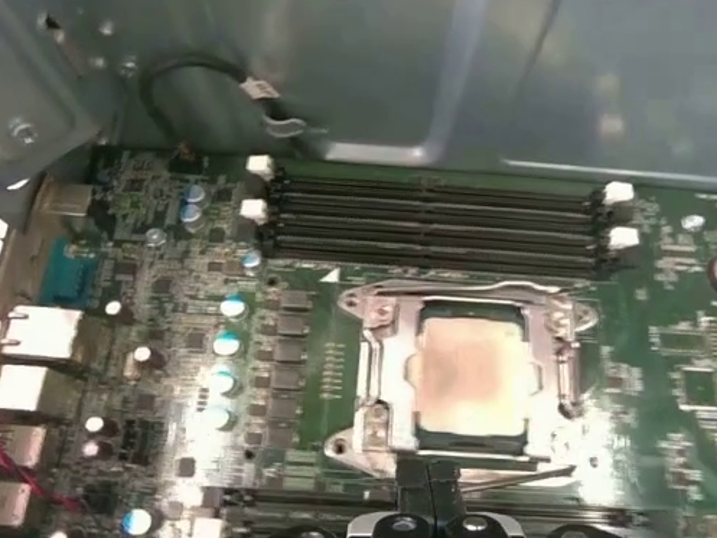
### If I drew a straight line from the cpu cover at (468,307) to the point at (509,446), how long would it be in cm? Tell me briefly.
Straight line: 5.4 cm.

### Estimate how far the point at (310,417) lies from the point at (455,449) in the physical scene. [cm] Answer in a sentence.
The distance is about 5.4 cm.

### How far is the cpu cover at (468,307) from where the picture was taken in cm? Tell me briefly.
22.5 cm, roughly.

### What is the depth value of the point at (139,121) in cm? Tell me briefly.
Maybe 23.1 cm.

